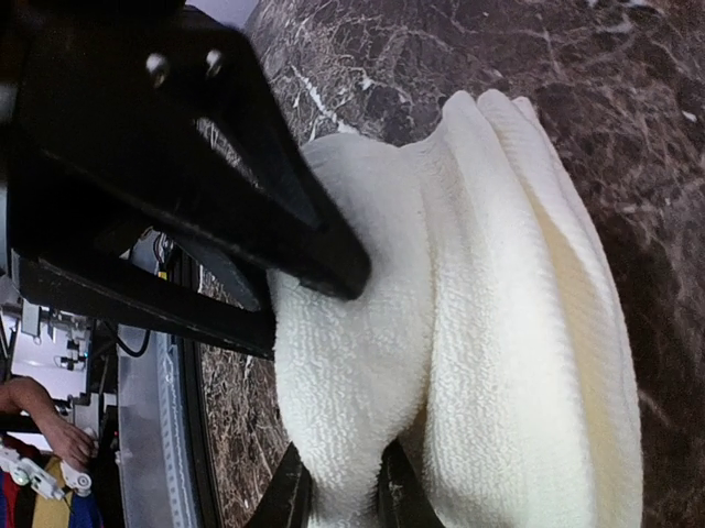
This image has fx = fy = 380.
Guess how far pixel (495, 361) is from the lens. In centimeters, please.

7.4 centimeters

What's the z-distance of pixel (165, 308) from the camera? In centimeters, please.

7.6 centimeters

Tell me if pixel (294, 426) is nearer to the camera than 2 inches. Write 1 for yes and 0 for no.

0

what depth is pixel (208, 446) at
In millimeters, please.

231 millimeters

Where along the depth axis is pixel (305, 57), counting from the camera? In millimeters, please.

229 millimeters

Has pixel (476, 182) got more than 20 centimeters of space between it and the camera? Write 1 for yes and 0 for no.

0

